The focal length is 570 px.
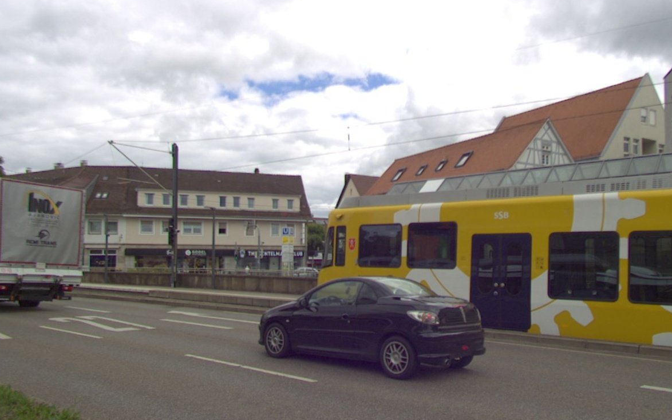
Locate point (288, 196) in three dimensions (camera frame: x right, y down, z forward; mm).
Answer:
(-5379, -1479, 66524)

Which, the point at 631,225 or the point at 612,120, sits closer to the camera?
the point at 631,225

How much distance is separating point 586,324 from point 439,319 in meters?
6.42

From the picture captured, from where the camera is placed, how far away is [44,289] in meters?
17.5

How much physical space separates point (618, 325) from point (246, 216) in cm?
5517

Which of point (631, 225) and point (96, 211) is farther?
point (96, 211)

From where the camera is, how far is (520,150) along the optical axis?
38.8 m

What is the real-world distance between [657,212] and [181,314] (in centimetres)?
1343

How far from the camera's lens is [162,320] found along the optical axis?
15942mm

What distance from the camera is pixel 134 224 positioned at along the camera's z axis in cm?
6126

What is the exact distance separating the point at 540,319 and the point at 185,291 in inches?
803

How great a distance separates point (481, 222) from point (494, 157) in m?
28.3

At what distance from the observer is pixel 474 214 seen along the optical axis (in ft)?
45.8

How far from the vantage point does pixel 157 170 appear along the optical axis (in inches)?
2657

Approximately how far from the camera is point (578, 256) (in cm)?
1439

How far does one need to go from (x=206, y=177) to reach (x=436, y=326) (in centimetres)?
6395

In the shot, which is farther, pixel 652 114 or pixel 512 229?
pixel 652 114

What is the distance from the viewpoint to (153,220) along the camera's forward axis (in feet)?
203

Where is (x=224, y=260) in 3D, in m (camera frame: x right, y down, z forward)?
(-12.24, 5.48, 63.54)

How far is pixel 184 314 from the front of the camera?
17897mm

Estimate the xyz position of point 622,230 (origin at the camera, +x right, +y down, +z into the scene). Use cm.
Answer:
(600, 43, 1171)

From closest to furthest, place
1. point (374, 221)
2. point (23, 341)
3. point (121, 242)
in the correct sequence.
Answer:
1. point (23, 341)
2. point (374, 221)
3. point (121, 242)

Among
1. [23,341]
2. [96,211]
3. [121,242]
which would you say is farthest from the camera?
[121,242]
